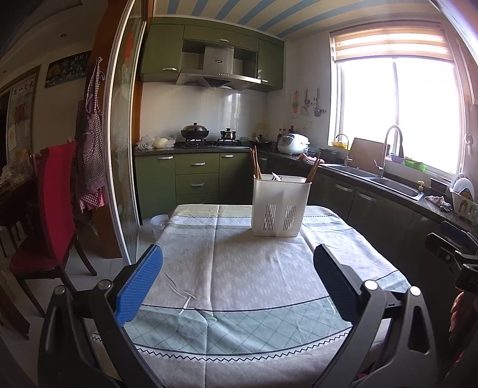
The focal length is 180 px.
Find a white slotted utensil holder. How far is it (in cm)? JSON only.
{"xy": [280, 206], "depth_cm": 45.1}
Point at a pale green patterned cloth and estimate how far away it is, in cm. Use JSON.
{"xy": [254, 269], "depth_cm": 36.2}
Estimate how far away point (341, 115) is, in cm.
158.7
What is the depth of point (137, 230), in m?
1.55
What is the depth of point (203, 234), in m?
0.48
